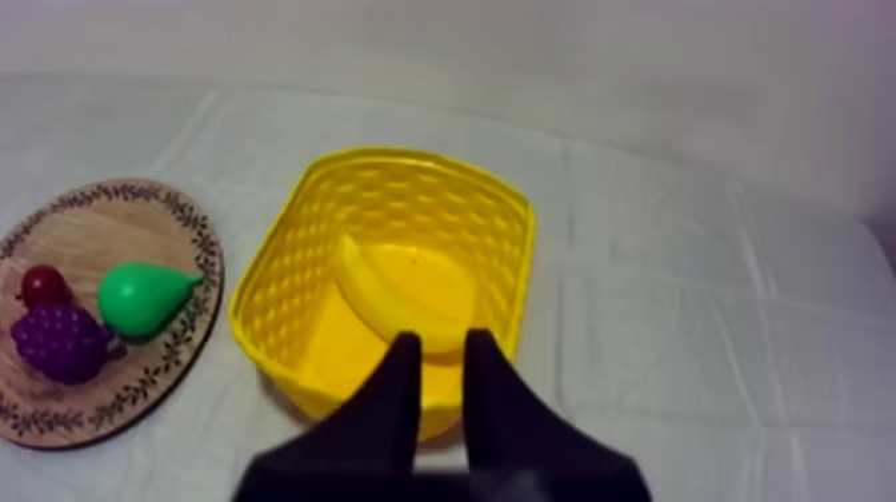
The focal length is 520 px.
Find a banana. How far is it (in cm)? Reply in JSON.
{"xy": [387, 309], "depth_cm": 39.8}
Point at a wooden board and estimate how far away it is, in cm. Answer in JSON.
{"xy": [123, 220], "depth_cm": 44.5}
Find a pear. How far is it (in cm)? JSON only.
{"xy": [144, 289], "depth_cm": 34.8}
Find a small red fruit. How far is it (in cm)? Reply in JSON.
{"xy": [44, 289], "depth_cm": 34.6}
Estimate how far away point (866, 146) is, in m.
0.558
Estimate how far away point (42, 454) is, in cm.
28.5
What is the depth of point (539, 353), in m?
0.424
